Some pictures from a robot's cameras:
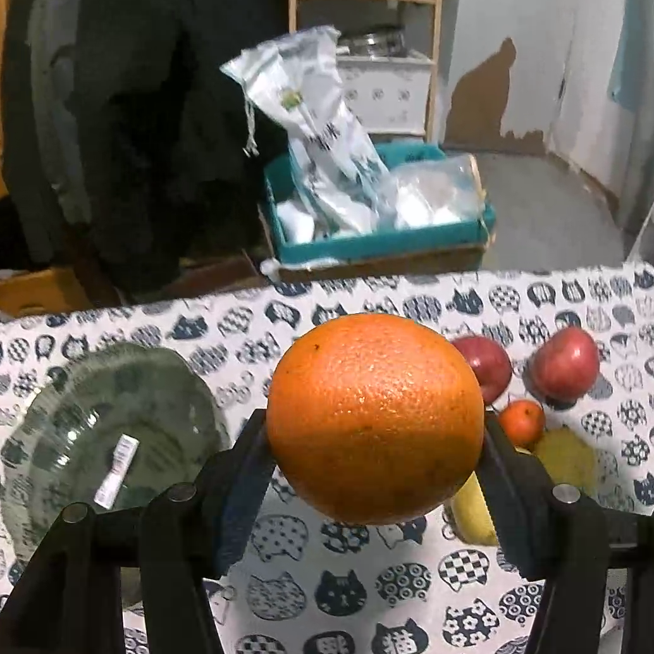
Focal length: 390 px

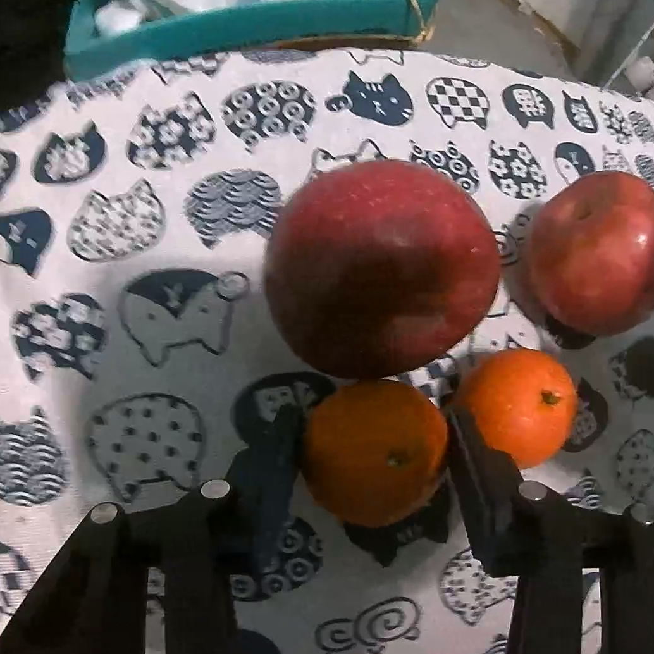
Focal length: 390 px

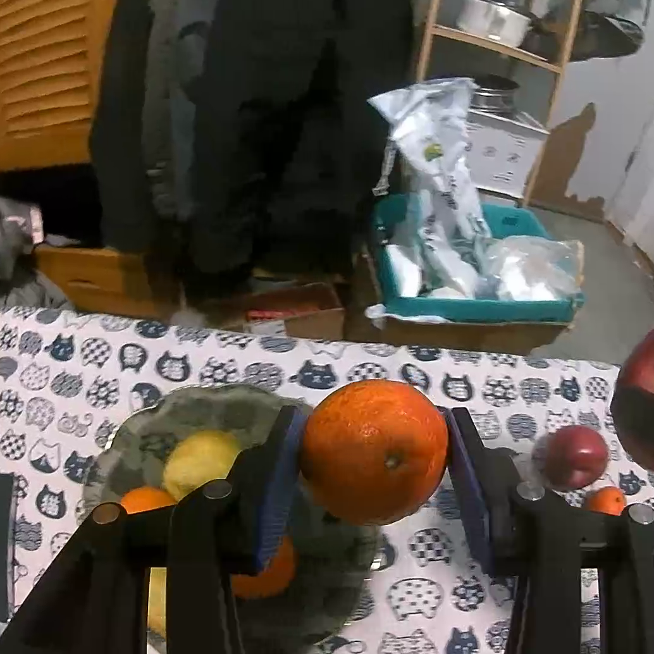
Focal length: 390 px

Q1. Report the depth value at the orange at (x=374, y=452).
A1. The camera sees the orange at (x=374, y=452) at a depth of 9.5 centimetres.

